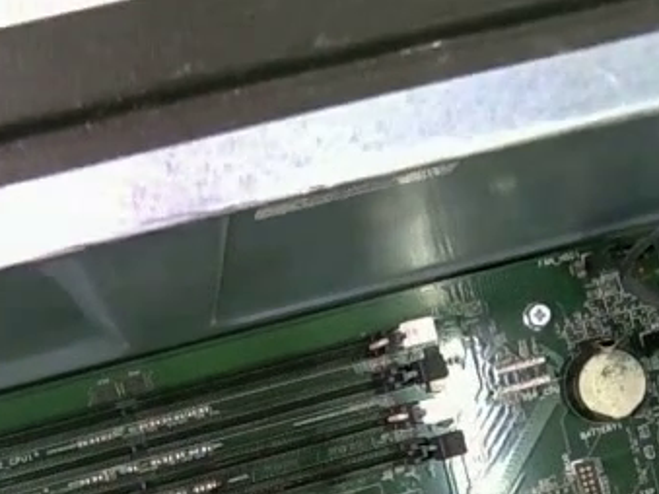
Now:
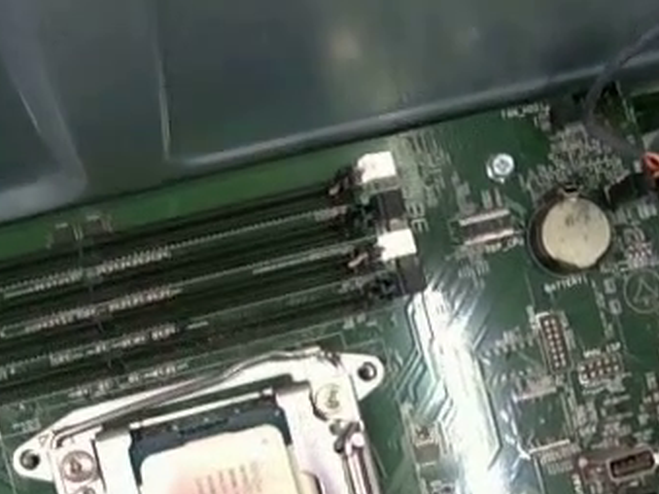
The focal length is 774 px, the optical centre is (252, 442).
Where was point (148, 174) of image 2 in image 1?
[191, 335]
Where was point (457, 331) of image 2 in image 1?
[494, 479]
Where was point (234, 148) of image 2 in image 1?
[276, 309]
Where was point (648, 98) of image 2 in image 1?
out of view
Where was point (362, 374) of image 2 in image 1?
out of view
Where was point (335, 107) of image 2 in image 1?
[378, 275]
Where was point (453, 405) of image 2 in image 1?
out of view
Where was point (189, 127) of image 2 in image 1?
[236, 305]
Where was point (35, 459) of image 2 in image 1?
out of view
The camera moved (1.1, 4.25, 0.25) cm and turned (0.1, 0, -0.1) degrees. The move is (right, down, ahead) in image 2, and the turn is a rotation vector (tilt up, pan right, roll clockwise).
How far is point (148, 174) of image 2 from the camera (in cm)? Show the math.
Same point in image 1: (191, 335)
Lens distortion: small
Corrected for the turn = (191, 335) rotated by (-0.1, 0, 0.1) degrees = (191, 336)
Parallax in y = 336 - 174 = 162 px
Pixels from centre = 336 - 442 = -106 px
Depth = (focal length * move down - pixels from centre * move ahead) / parallax = (774 * 4.25 - (-106) * 0.25) / 162 = (3289.5 - (-26.5)) / 162 = 3316 / 162 = 20.5 cm
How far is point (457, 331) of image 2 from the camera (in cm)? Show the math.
Same point in image 1: (494, 479)
Lens distortion: small
Corrected for the turn = (494, 479) rotated by (-0.1, 0, 0.1) degrees = (494, 481)
Parallax in y = 481 - 331 = 150 px
Pixels from centre = 481 - 442 = 39 px
Depth = (focal length * move down - pixels from centre * move ahead) / parallax = (774 * 4.25 - 39 * 0.25) / 150 = (3289.5 - 9.75) / 150 = 3279.75 / 150 = 21.9 cm
